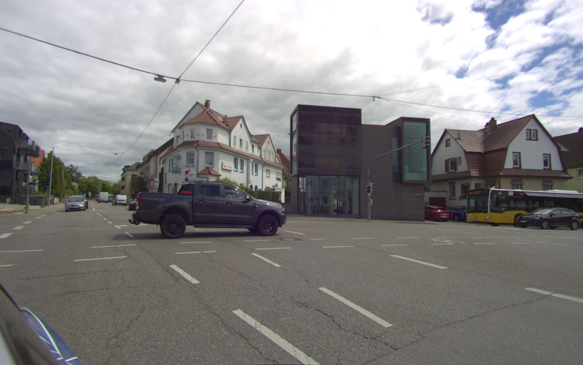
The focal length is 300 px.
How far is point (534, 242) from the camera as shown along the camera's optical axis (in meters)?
12.0

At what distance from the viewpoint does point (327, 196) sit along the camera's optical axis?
59.1 metres

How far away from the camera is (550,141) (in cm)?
3172

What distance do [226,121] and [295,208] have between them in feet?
62.1

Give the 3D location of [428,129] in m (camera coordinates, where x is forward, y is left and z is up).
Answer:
(29.45, -13.80, 4.90)

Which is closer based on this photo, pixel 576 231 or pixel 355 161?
pixel 576 231

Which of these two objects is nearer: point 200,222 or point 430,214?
point 200,222

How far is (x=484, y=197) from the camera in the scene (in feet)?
79.1

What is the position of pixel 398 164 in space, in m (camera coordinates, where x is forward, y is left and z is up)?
(29.16, -10.72, 1.56)

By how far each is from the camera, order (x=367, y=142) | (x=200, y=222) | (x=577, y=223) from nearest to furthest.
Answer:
(x=200, y=222), (x=577, y=223), (x=367, y=142)

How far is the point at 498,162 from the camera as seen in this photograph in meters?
30.9

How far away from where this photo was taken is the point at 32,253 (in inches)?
283

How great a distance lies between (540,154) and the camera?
1235 inches

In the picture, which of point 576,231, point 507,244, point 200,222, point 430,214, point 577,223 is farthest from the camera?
point 430,214

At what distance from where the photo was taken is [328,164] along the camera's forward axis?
2731 cm

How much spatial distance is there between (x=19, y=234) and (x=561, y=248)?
18.5 metres

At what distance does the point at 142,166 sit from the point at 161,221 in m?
74.7

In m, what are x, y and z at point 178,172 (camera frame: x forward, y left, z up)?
(36.57, 13.05, 0.99)

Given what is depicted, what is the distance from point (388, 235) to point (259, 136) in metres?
42.2

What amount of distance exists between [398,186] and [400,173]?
4.04ft

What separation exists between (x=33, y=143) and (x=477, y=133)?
185ft

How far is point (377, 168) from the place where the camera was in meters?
28.6

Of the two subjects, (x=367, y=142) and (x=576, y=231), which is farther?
(x=367, y=142)
